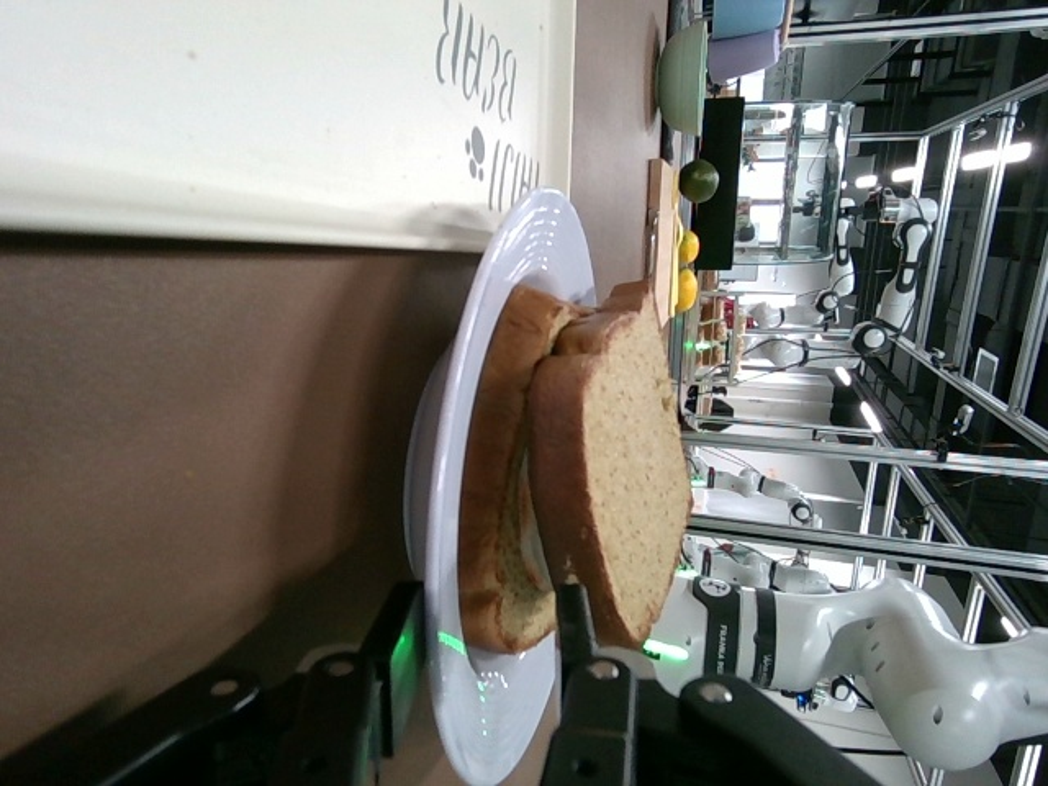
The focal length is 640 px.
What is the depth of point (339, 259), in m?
0.163
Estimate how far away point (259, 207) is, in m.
0.130
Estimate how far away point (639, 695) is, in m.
0.114
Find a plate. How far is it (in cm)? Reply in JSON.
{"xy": [488, 696], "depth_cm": 22.5}
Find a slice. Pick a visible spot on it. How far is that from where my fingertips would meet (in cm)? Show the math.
Where the fingertips would meet: at (489, 640), depth ~ 16.4 cm
Slice: at (508, 605), depth ~ 23.1 cm
Forward = object depth - fingertip depth = 23.1 - 16.4 = 6.7 cm
Right of the fingertips ~ 0.3 cm
Down from the fingertips ~ 1.2 cm
Distance = sqrt(forward**2 + right**2 + down**2) = sqrt(6.7**2 + 0.3**2 + 1.2**2) = 6.8 cm
